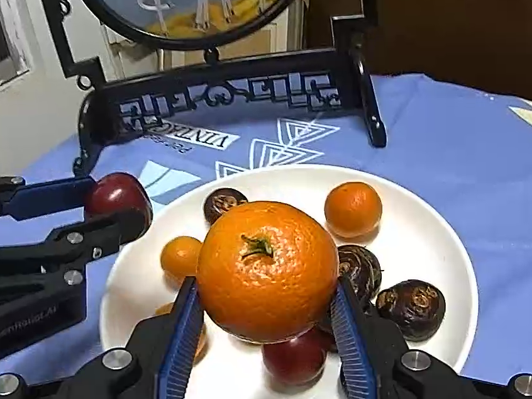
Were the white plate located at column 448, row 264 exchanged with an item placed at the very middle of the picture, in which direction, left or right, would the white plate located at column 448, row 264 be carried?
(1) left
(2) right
1

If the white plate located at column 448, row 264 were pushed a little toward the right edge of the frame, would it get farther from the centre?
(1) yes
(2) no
1

